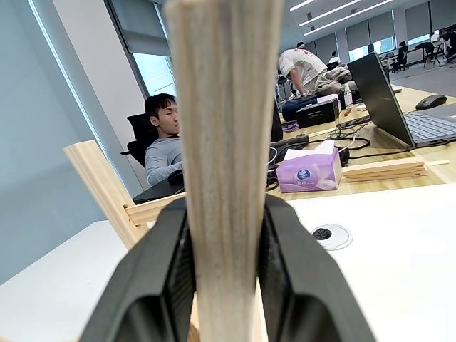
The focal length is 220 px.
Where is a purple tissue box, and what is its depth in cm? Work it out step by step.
Position in the image: (312, 172)
Edge pixels: (306, 156), (313, 190)
Span in pixels = √((313 - 306)² + (190 - 156)²) = 35 px
Real span ≈ 7.6 cm
Distance from the camera = focal length × real span / span in pixels = 220 × 7.6 / 35 = 47.8 cm
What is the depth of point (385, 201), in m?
0.34
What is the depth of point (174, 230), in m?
0.07
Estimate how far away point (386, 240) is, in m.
0.27
